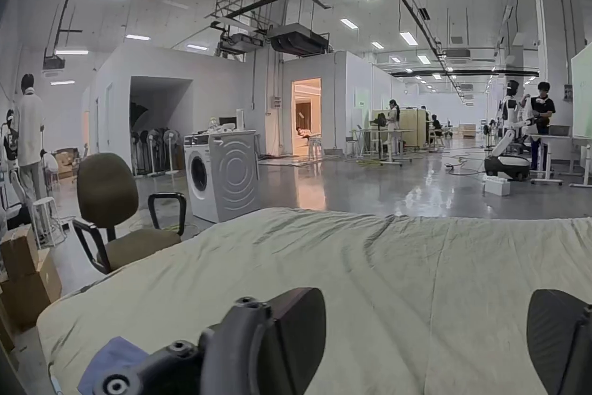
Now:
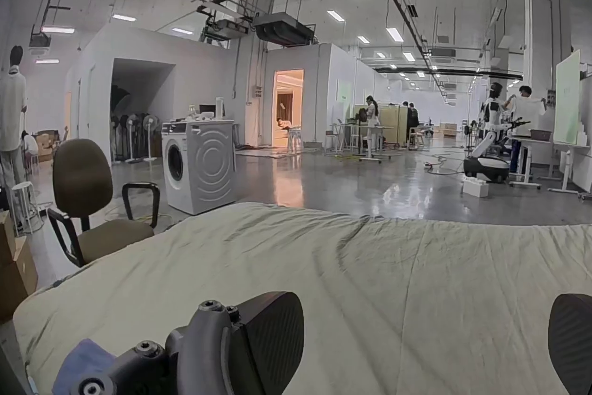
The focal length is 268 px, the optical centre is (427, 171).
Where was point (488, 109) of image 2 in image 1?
[505, 107]
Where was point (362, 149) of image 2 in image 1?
[383, 154]
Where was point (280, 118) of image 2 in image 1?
[300, 126]
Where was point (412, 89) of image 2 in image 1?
[429, 92]
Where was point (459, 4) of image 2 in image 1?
[470, 4]
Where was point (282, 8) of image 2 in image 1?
[295, 19]
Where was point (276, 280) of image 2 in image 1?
[306, 277]
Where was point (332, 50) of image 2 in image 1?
[347, 57]
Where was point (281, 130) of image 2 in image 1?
[302, 138]
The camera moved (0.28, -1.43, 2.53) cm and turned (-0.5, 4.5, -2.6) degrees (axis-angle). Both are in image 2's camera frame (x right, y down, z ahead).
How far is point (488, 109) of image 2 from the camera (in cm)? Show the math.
Match in image 1: (505, 107)
Lens distortion: small
Without the rotation = (505, 107) rotated by (0.5, -4.5, 2.6) degrees = (486, 109)
Shift in x = 486 - 488 = -2 px, too small to triangulate
Estimated depth ≈ 388.2 cm
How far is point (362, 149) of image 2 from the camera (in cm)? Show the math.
Match in image 1: (383, 154)
Lens distortion: small
Without the rotation = (383, 154) rotated by (0.5, -4.5, 2.6) degrees = (362, 149)
Shift in x = 362 - 362 = 0 px, too small to triangulate
Estimated depth ≈ 611.6 cm
